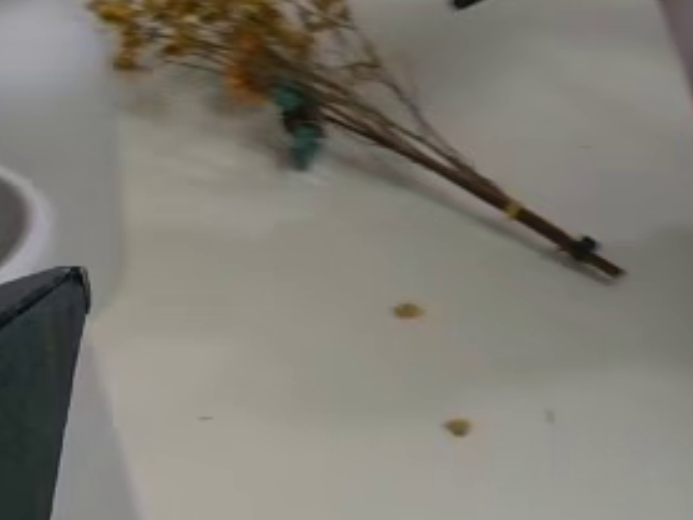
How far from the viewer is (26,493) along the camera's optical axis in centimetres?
8.4

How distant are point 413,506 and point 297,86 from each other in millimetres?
220

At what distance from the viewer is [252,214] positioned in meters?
0.428

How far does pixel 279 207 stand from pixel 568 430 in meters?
0.164

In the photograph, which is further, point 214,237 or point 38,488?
point 214,237

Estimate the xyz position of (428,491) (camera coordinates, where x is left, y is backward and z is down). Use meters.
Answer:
(-0.026, -0.313, 0.072)

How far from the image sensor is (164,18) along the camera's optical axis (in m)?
0.471

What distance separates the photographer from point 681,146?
0.491 m

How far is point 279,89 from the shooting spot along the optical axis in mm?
458

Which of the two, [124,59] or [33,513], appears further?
[124,59]

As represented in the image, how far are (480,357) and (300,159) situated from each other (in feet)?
0.465

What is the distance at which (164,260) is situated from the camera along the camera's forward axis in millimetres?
402

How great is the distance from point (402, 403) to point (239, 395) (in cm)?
5.6

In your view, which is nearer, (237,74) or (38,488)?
(38,488)

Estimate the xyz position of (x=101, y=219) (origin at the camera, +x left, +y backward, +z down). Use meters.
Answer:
(0.089, -0.357, -0.015)

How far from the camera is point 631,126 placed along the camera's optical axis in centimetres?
50.4

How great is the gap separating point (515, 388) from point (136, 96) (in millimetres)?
263

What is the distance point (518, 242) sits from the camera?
0.421m

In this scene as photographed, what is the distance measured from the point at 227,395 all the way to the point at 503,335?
0.106 metres

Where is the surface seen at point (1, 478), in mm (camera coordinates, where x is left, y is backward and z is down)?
(27, -78, 17)

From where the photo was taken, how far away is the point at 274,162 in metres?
0.462
